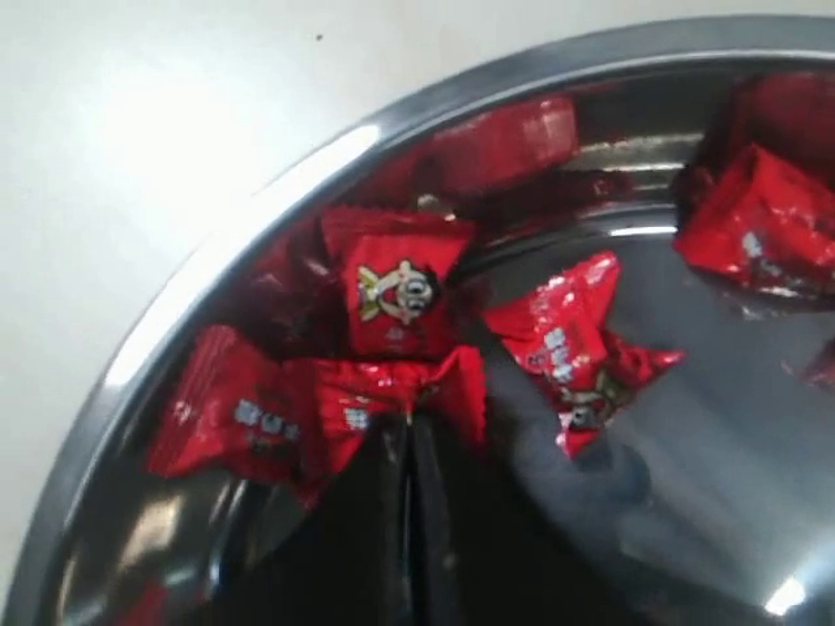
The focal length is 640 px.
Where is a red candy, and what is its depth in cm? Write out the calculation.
Location: (395, 257)
Endpoints: (387, 353), (398, 212)
Apparent span = sqrt((398 - 387)^2 + (353 - 212)^2) = 141 px
Actual span ≈ 2.7 cm
Distance from the camera = focal length * actual span / apparent span = 640 * 2.7 / 141 = 12.3 cm
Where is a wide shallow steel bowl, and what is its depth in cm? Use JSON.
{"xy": [711, 492], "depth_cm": 12.4}
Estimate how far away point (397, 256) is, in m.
0.12
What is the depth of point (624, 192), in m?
0.13
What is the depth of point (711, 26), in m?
0.10
